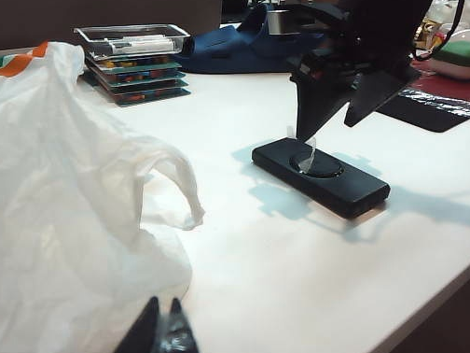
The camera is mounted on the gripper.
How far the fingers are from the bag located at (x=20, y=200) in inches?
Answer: about 7.2 inches
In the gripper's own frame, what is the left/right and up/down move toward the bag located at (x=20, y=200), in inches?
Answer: 3.9 inches left and 2.8 inches down
